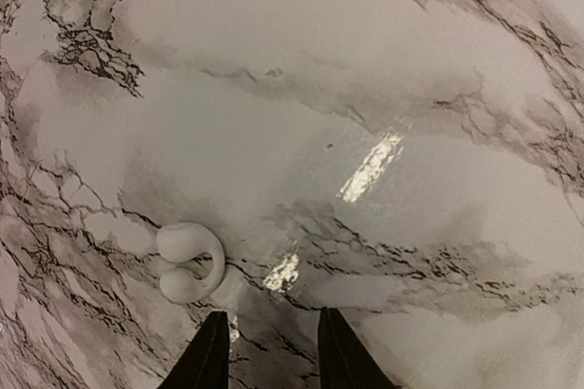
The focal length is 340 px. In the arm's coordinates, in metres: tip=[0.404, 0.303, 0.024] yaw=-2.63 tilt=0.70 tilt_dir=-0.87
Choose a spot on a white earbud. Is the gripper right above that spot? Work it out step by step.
White earbud: at (183, 241)
Where the gripper would land: (280, 316)
Gap right in the picture ≈ -0.029 m
Gap up in the picture ≈ 0.026 m
Picture right, in the arm's axes = (cos(yaw), sin(yaw)) = (cos(-2.63), sin(-2.63)) = (-0.872, -0.490)
Picture up, in the arm's axes = (-sin(yaw), cos(yaw)) = (0.490, -0.872)
Move = gap right · picture right + gap up · picture up = -0.029 · (-0.872, -0.490) + 0.026 · (0.490, -0.872) = (0.038, -0.008) m
New position = tip + move = (0.404, 0.303) + (0.038, -0.008) = (0.442, 0.295) m
Length of the move = √(0.038² + (-0.008)²) = 0.039 m
Lined up (within 0.02 m)? 0.039 ≥ 0.02, so no
